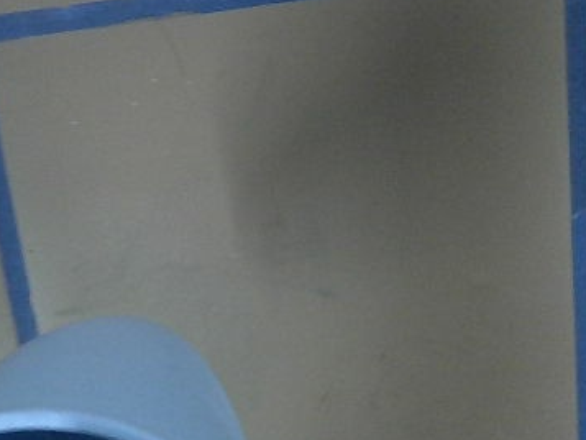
[INFO] depth at pixel 522,117 (metres): 0.319
[INFO] range to pixel 583,332 (metres): 0.340
[INFO] camera depth of pixel 439,312 (metres): 0.332
